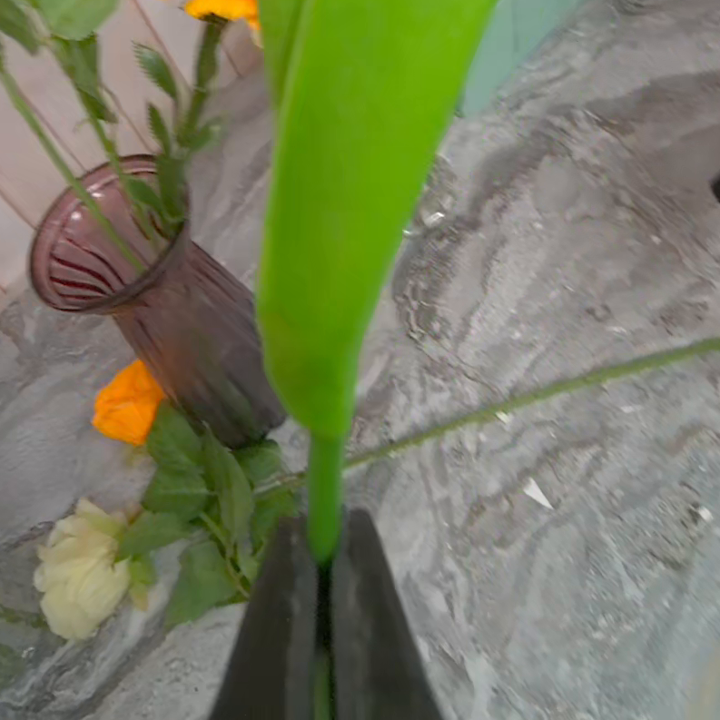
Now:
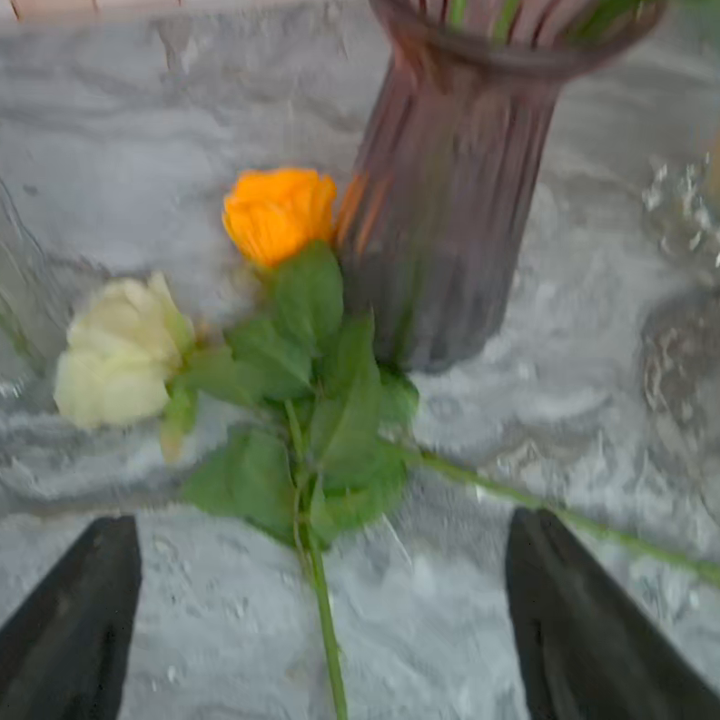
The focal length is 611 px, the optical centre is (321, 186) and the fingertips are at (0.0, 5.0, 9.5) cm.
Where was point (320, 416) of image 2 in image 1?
[224, 505]
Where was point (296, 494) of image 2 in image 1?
[231, 565]
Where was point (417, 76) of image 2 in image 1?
[129, 312]
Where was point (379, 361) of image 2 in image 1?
[233, 448]
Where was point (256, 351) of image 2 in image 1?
[166, 498]
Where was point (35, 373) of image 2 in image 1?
[37, 627]
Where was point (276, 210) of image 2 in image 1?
[124, 404]
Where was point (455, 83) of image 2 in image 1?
[147, 299]
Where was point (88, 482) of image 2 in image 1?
[109, 666]
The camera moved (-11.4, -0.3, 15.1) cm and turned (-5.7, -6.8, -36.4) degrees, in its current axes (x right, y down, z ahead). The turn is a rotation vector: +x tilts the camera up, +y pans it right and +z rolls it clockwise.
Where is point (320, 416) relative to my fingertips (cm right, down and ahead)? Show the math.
Match in image 1: (224, 505)
Lens distortion: small, but non-square pixels can throw off triangulation
Depth by eye ≈ 28.6 cm
Right of the camera ≈ 0.0 cm
Down from the camera ≈ 10.1 cm
Offset = (right, down, depth) - fingertips = (0.0, 10.1, 28.6) - (0.0, 5.0, 9.5) = (0.0, 5.1, 19.1) cm
Is that point where the fingertips would close? no
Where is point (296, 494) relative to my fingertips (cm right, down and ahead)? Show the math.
Match in image 1: (231, 565)
Lens distortion: small, but non-square pixels can throw off triangulation
Depth by eye ≈ 27.5 cm
Right of the camera ≈ -1.1 cm
Down from the camera ≈ 13.0 cm
Offset = (right, down, depth) - fingertips = (-1.1, 13.0, 27.5) - (0.0, 5.0, 9.5) = (-1.1, 8.0, 18.0) cm
Is that point where the fingertips would close? no
